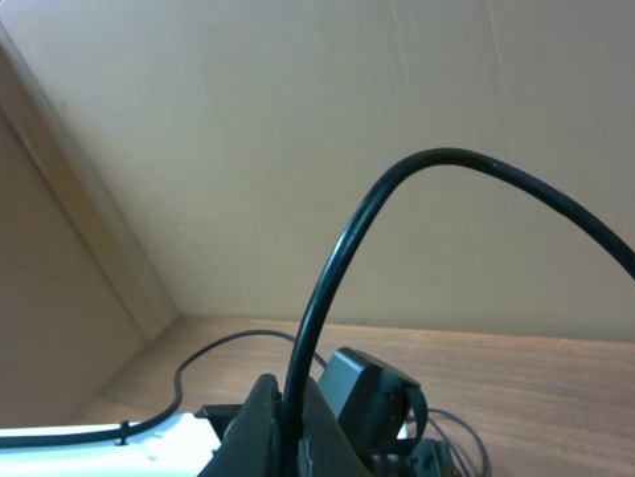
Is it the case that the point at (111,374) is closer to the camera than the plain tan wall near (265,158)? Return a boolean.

false

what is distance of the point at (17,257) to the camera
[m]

roughly 0.784 m

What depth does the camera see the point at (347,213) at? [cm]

roughly 65.8 cm

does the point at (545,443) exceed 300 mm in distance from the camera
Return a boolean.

true

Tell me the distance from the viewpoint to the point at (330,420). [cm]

roughly 7.1 cm

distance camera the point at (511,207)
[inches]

roughly 21.2 in

